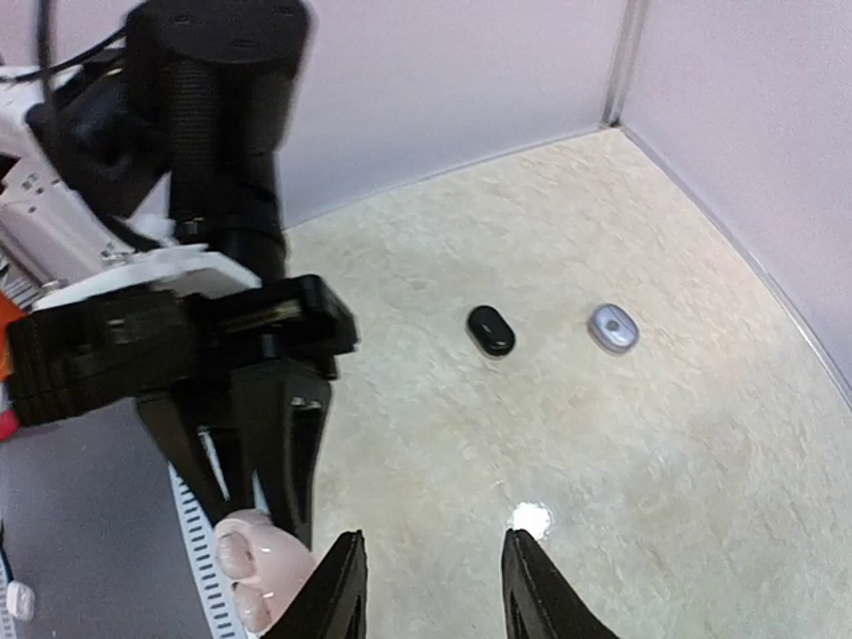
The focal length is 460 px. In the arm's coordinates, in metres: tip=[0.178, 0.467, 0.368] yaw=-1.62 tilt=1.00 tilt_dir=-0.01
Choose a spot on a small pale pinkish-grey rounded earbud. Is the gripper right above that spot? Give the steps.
Small pale pinkish-grey rounded earbud: at (268, 562)
Spot straight below the gripper: (454, 571)
Error right in the picture ≈ -0.057 m
Error up in the picture ≈ -0.004 m
Picture right, in the arm's axes = (cos(yaw), sin(yaw)) = (cos(-1.62), sin(-1.62)) = (-0.049, -0.999)
Picture up, in the arm's axes = (-sin(yaw), cos(yaw)) = (0.999, -0.049)
Move = error right · picture right + error up · picture up = -0.057 · (-0.049, -0.999) + (-0.004) · (0.999, -0.049) = (-0.001, 0.057) m
Target = tip + move = (0.178, 0.467) + (-0.001, 0.057) = (0.177, 0.524) m
Length of the move = √((-0.001)² + 0.057²) = 0.057 m
Lined up (within 0.02 m)? 0.057 ≥ 0.02, so no
